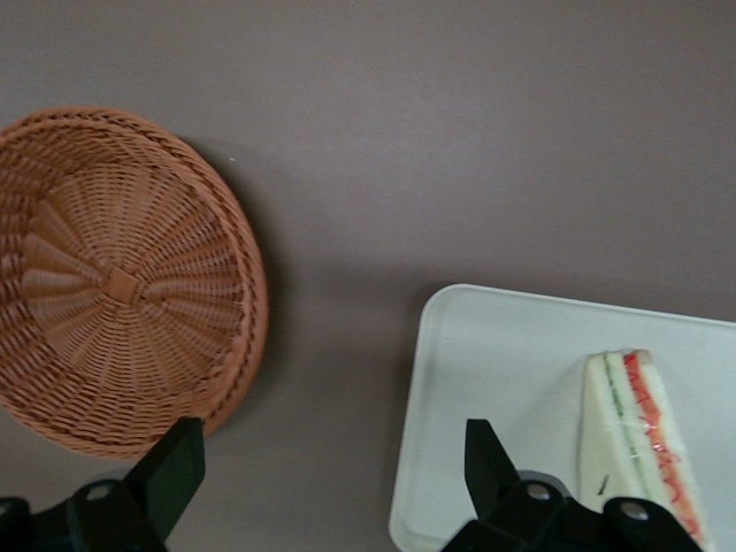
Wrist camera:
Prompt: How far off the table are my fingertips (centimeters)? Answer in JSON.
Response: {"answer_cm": 22.8}

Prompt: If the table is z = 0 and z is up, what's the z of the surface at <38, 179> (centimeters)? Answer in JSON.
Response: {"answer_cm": 2.3}

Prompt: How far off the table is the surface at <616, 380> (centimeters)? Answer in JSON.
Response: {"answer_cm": 2.1}

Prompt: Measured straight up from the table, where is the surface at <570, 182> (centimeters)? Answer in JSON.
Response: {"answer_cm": 0.0}

